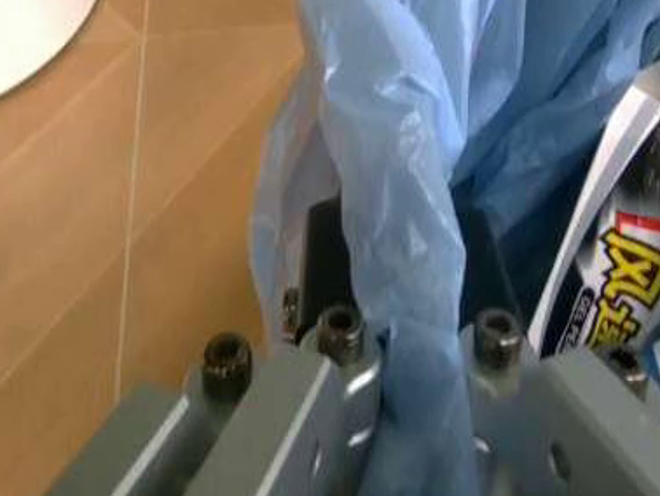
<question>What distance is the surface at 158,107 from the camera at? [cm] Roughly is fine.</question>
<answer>About 57 cm</answer>
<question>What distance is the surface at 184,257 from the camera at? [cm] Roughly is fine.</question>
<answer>About 51 cm</answer>
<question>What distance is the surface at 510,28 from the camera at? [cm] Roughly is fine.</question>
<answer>About 16 cm</answer>
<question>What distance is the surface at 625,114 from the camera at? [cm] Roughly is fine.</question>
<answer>About 18 cm</answer>
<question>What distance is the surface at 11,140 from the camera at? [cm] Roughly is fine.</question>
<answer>About 55 cm</answer>
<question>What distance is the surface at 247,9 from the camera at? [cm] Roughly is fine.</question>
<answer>About 63 cm</answer>
